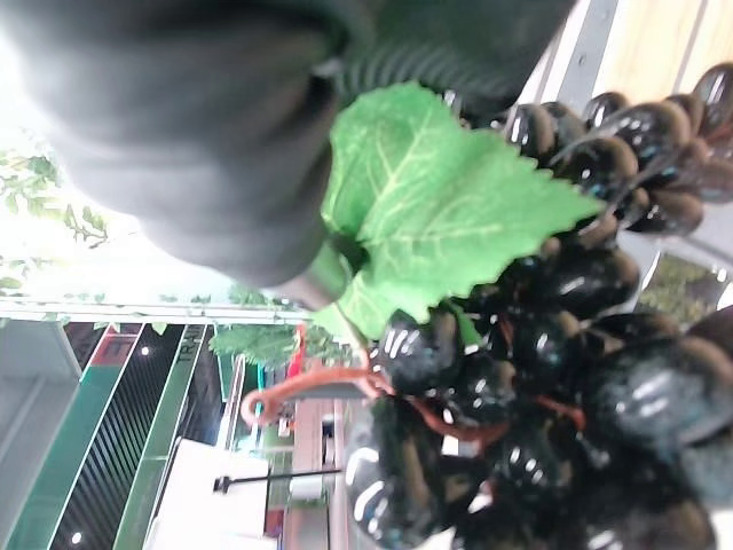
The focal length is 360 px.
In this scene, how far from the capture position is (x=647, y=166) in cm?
10.5

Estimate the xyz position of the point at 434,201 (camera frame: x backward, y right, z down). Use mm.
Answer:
(-91, 21, -23)

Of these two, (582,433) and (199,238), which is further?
(582,433)

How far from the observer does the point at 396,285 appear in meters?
0.10

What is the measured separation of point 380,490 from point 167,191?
0.08 meters

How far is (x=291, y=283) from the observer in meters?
0.08

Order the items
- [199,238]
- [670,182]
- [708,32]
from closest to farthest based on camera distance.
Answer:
[199,238] < [670,182] < [708,32]

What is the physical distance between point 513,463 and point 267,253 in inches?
3.16

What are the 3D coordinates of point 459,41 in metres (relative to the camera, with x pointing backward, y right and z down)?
(-0.072, 0.022, -0.050)

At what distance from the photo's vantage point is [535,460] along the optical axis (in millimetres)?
90

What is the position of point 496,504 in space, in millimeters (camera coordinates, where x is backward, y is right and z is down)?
(-95, 38, 56)

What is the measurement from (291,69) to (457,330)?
7.4cm

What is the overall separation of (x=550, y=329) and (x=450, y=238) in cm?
3.6

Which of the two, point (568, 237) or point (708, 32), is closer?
point (568, 237)

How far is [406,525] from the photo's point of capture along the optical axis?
8.4 cm

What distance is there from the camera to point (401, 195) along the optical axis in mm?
95

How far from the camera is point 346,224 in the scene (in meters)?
0.10

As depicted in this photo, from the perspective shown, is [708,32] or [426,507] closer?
[426,507]

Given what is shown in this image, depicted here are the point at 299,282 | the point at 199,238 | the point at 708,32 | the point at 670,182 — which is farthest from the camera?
the point at 708,32

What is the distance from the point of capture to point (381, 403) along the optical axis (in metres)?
0.10

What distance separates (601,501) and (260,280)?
9.2 centimetres

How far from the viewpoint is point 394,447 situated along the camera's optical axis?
90 millimetres

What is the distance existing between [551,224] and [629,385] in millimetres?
40
